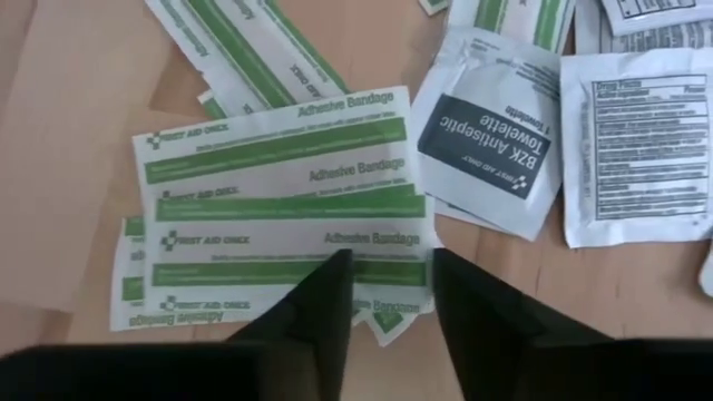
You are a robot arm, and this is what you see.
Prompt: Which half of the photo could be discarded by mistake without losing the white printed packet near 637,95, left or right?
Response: Left

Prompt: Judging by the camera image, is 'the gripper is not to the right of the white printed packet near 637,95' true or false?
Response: True

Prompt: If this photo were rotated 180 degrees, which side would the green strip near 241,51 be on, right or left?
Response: Right

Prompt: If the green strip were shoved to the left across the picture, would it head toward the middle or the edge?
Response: The edge

